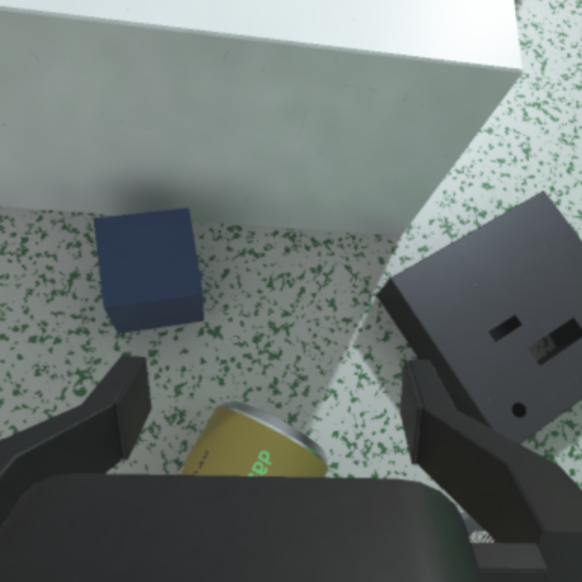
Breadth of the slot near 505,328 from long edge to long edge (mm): 6 millimetres
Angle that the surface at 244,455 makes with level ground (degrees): 16°
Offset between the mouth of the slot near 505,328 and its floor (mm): 12 millimetres
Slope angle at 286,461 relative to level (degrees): 17°
